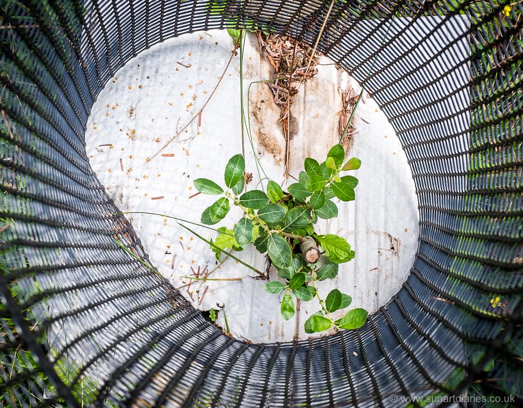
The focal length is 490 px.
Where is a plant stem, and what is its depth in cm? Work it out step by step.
Position in the image: (241, 93)
Edge pixels: (241, 29), (245, 190)
Apparent span = √((245 − 241)² + (190 − 29)²) = 161 px
Actual span ≈ 16.2 cm
Depth = focal length × actual span / apparent span = 490 × 16.2 / 161 = 49.3 cm
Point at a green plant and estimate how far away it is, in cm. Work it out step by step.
Position in the image: (290, 231)
Edge pixels: (239, 154), (354, 328)
Apparent span = √((354 − 239)² + (328 − 154)²) = 209 px
Actual span ≈ 16.9 cm
Depth = focal length × actual span / apparent span = 490 × 16.9 / 209 = 39.6 cm
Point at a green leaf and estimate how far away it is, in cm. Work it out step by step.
Position in the image: (335, 248)
Edge pixels: (315, 235), (351, 259)
Apparent span = √((351 − 315)² + (259 − 235)²) = 43 px
Actual span ≈ 3.6 cm
Depth = focal length × actual span / apparent span = 490 × 3.6 / 43 = 41.0 cm
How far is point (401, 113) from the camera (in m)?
0.47
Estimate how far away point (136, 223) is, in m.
0.48
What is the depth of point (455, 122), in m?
0.42
